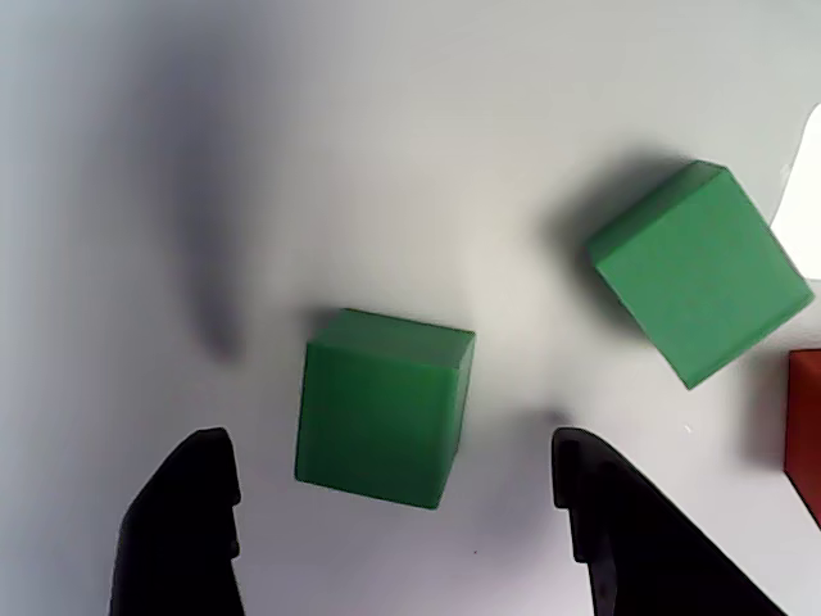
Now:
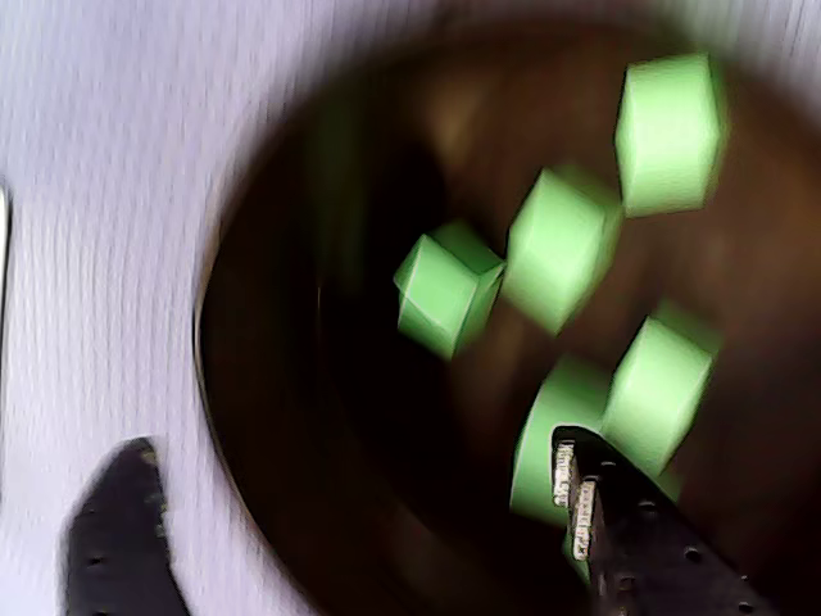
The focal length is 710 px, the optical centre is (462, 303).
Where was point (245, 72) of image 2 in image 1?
out of view
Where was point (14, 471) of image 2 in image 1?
out of view
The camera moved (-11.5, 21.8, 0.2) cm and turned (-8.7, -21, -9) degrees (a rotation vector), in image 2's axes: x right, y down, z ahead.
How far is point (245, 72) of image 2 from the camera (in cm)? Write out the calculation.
Match in image 1: out of view, so can't triangulate
Depth ≈ 24.4 cm
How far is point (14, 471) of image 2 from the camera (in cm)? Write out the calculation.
Match in image 1: out of view, so can't triangulate
Depth ≈ 35.2 cm
